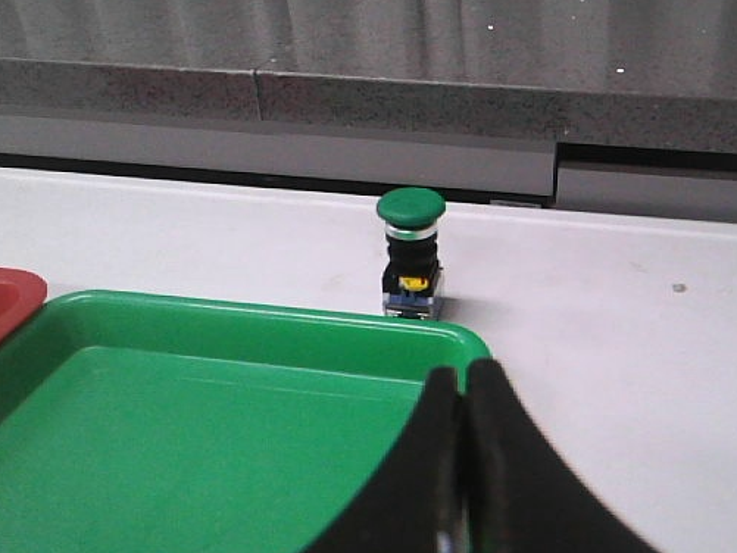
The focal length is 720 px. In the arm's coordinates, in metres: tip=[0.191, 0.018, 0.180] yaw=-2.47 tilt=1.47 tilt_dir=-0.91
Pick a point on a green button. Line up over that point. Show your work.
Green button: at (411, 252)
Spot straight below the gripper: below the picture
Offset right in the picture ≈ -0.027 m
Offset up in the picture ≈ 0.258 m
Picture right, in the arm's axes = (cos(yaw), sin(yaw)) = (cos(-2.47), sin(-2.47)) = (-0.783, -0.622)
Picture up, in the arm's axes = (-sin(yaw), cos(yaw)) = (0.622, -0.783)
Move = offset right * picture right + offset up * picture up = -0.027 * (-0.783, -0.622) + 0.258 * (0.622, -0.783) = (0.182, -0.185) m
New position = tip + move = (0.191, 0.018) + (0.182, -0.185) = (0.373, -0.167) m
Length of the move = sqrt(0.182^2 + (-0.185)^2) = 0.260 m
Lined up before moving (within 0.02 m)? 0.260 >= 0.02, so no
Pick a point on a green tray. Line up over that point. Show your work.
Green tray: at (214, 444)
Spot straight below the gripper: below the picture
Offset right in the picture ≈ -0.117 m
Offset up in the picture ≈ 0.170 m
Picture right, in the arm's axes = (cos(yaw), sin(yaw)) = (cos(-2.47), sin(-2.47)) = (-0.783, -0.622)
Picture up, in the arm's axes = (-sin(yaw), cos(yaw)) = (0.622, -0.783)
Move = offset right * picture right + offset up * picture up = -0.117 * (-0.783, -0.622) + 0.170 * (0.622, -0.783) = (0.197, -0.060) m
New position = tip + move = (0.191, 0.018) + (0.197, -0.060) = (0.388, -0.042) m
Length of the move = sqrt(0.197^2 + (-0.060)^2) = 0.206 m
Lined up before moving (within 0.02 m)? 0.206 >= 0.02, so no
